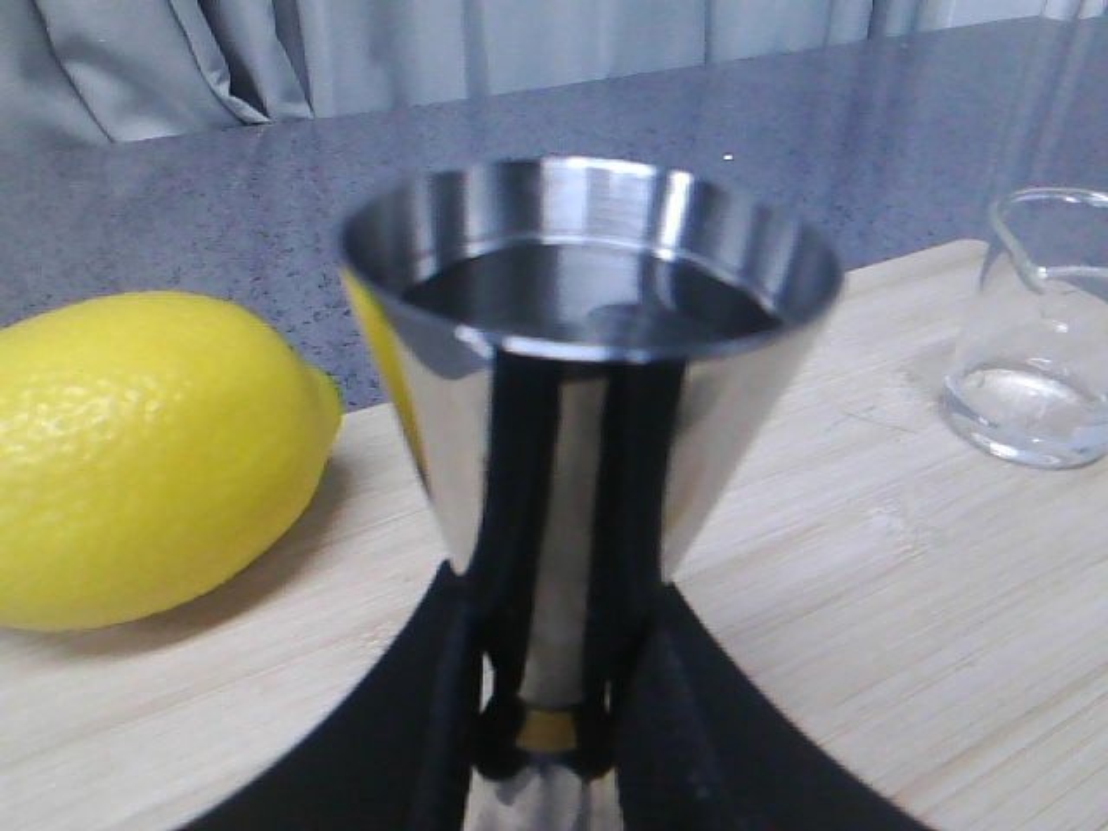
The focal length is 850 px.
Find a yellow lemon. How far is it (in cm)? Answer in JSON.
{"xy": [148, 450], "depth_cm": 15.5}
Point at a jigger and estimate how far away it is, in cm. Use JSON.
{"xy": [589, 383], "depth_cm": 5.9}
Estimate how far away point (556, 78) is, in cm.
59.7
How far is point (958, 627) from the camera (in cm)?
18.8
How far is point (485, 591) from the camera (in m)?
0.086
